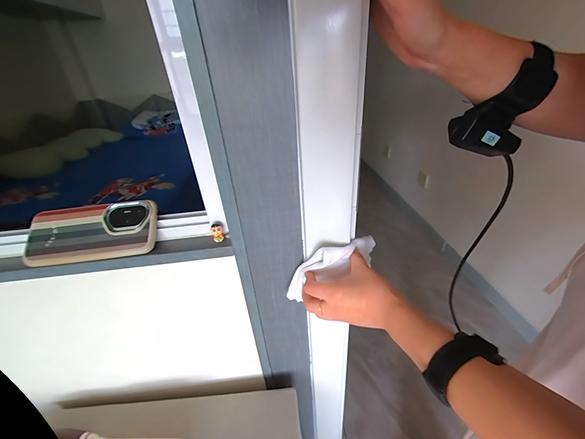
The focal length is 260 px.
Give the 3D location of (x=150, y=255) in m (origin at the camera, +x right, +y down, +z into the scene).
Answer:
(-0.188, 0.047, 0.348)

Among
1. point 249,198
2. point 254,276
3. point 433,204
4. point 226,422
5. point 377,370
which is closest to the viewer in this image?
point 249,198

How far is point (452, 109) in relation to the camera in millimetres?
1212

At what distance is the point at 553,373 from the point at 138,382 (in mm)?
581

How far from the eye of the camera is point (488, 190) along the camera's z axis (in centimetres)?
121.0

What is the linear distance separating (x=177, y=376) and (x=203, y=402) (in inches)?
2.57

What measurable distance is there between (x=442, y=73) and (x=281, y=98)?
0.520 feet

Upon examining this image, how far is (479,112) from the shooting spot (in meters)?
0.26

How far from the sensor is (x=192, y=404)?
1.537 ft

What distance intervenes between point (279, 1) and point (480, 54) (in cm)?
18.1

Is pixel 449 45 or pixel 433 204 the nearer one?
pixel 449 45

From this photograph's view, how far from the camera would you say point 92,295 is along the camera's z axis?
0.37 metres

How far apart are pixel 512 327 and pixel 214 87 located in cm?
131.2

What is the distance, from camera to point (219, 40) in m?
0.24

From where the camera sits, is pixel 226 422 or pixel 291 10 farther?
pixel 226 422

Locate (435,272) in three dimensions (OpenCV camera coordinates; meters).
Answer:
(0.668, 0.247, 1.237)

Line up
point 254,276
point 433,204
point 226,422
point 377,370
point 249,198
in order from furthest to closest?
1. point 433,204
2. point 377,370
3. point 226,422
4. point 254,276
5. point 249,198

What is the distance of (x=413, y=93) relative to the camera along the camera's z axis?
1.20 metres

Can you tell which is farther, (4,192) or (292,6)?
(4,192)

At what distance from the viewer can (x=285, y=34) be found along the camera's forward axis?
0.24m

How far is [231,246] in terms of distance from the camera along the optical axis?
1.176 ft

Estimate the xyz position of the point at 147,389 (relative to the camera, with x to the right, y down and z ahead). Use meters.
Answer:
(-0.259, 0.302, 0.470)

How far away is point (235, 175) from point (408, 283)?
3.840ft
